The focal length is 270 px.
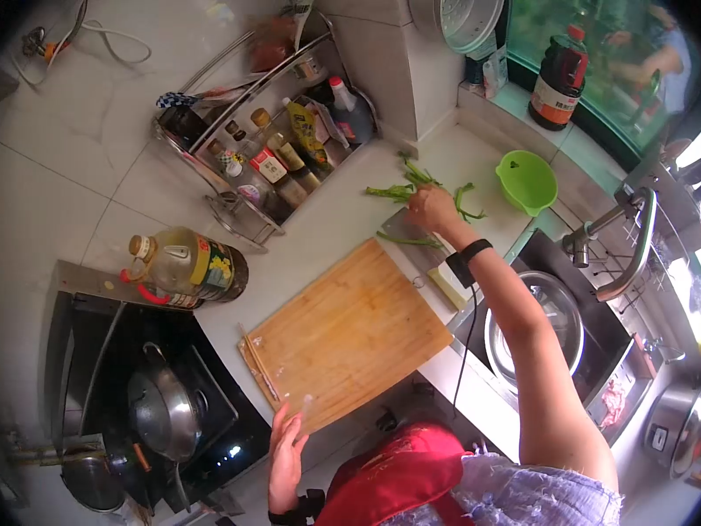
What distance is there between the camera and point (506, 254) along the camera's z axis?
565 mm

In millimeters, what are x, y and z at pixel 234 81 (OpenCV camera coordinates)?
(-252, -401, 453)

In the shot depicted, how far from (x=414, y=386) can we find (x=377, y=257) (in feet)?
2.82

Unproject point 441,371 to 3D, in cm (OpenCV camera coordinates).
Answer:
(20.1, 23.8, 54.1)

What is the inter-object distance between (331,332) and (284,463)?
1.057 ft

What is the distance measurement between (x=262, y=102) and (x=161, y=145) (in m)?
0.28

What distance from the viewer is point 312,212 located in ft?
2.34

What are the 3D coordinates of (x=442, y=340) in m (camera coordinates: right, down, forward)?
(0.202, 0.168, 0.552)

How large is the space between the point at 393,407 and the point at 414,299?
902 millimetres

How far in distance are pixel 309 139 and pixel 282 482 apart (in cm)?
73.5

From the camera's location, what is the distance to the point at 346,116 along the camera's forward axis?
60.5 cm

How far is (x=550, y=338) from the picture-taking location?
0.871 feet

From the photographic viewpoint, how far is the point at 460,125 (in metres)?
0.67

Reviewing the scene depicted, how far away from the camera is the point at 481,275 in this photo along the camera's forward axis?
393 millimetres

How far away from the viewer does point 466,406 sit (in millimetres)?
502

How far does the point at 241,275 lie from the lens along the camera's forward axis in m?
0.70

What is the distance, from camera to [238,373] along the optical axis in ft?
2.15
